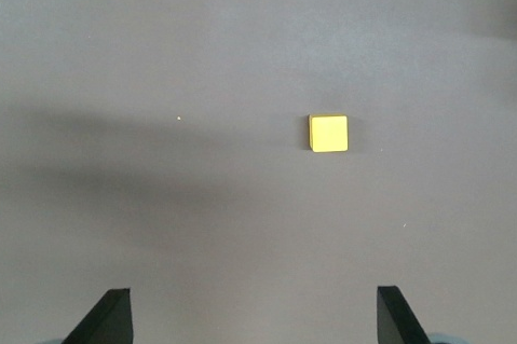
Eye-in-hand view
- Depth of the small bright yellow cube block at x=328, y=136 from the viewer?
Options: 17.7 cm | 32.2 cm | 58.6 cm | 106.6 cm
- 58.6 cm
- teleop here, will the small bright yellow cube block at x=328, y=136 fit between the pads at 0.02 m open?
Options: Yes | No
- No
